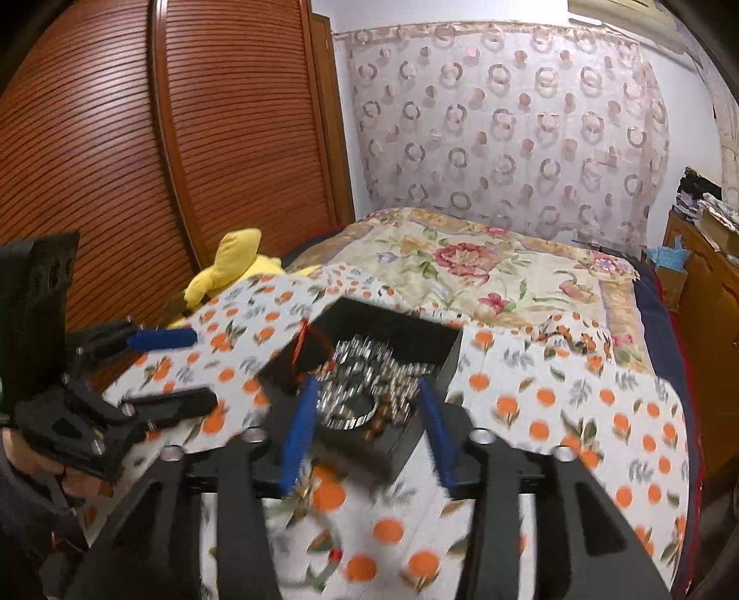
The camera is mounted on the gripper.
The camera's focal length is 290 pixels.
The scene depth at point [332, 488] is 186 mm.
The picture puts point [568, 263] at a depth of 932 mm.
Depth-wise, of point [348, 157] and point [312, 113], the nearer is point [312, 113].
